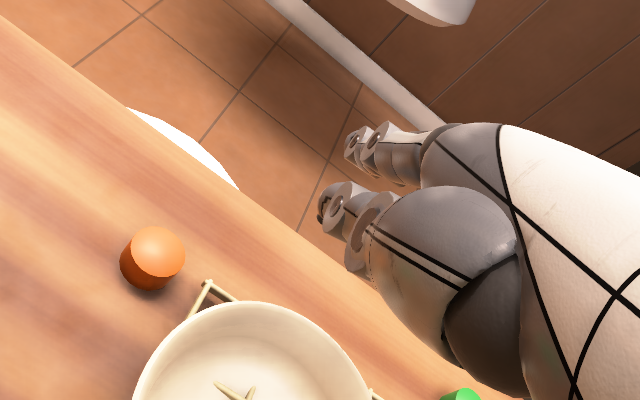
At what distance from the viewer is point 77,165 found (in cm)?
28.9

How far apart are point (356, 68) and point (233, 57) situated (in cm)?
55.7

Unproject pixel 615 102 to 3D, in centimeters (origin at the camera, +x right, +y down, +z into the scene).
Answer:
(104.4, -34.5, 195.1)

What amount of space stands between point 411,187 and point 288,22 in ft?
2.515

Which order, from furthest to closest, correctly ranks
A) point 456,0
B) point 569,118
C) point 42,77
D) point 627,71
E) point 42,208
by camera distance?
point 569,118
point 627,71
point 456,0
point 42,77
point 42,208

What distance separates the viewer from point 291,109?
1788 mm

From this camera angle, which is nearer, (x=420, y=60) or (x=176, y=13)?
(x=176, y=13)

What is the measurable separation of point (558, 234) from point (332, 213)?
9.8cm

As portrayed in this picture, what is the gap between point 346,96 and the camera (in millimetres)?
2026

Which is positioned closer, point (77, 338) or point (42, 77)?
point (77, 338)

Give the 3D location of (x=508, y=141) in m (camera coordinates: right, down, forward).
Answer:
(0.037, -0.012, 0.109)

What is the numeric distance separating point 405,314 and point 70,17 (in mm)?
1572

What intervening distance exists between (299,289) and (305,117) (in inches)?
59.52

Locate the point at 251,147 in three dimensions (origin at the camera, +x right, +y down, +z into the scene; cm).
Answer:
(-19.6, -15.0, 158.1)

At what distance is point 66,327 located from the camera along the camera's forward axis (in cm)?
24.3

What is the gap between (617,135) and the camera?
2.025 metres

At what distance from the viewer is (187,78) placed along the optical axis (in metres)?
1.575

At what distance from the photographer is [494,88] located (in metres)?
2.038

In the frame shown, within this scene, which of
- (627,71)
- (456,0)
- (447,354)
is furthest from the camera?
(627,71)

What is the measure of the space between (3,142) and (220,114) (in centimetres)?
133.0

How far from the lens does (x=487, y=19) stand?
1889 mm

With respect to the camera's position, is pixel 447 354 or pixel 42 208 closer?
pixel 447 354

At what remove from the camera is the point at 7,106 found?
0.928 ft
